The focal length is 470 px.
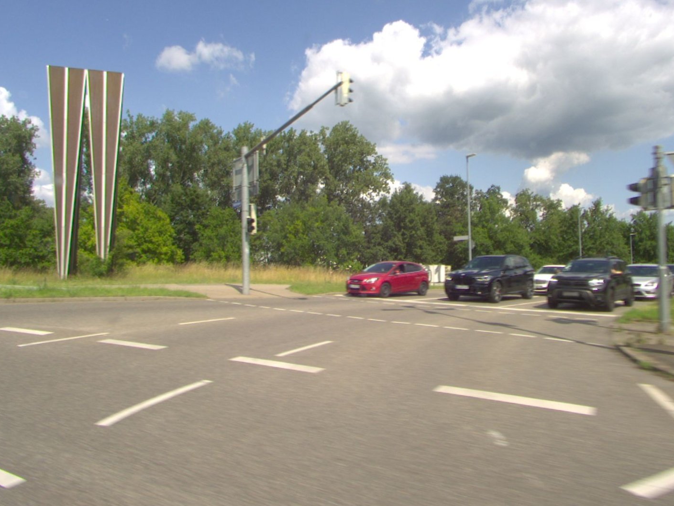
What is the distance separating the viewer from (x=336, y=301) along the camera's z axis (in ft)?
53.9

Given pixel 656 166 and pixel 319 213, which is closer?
pixel 656 166

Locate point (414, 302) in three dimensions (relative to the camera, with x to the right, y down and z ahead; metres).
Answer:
(2.78, 1.70, 16.80)

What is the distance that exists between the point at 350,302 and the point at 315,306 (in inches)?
75.7

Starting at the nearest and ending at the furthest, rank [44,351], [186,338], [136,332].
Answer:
[44,351]
[186,338]
[136,332]

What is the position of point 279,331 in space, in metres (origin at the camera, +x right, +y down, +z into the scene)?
(-1.12, 1.47, 9.16)

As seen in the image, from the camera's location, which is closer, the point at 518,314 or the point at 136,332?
the point at 136,332

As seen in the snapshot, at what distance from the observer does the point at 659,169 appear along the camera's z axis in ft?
29.4

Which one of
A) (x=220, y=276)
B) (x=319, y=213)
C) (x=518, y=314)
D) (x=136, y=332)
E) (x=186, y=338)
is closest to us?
(x=186, y=338)

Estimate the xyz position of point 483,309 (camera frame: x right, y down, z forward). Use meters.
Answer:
(4.51, 1.66, 14.35)

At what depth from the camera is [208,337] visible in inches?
335

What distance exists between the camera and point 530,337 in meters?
8.80

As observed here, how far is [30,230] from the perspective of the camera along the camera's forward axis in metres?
59.1

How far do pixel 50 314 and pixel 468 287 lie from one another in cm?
1278

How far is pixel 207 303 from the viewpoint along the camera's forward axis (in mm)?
14578

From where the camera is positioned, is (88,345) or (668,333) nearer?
(88,345)

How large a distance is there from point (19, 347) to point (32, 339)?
579 millimetres

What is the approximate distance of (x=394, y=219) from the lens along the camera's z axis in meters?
66.2

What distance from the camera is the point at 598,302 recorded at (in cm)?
1348

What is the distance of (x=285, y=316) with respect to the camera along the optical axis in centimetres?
1182

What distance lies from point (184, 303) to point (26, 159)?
3096 inches

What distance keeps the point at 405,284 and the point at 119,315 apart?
11339mm

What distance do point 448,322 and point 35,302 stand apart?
11.8m
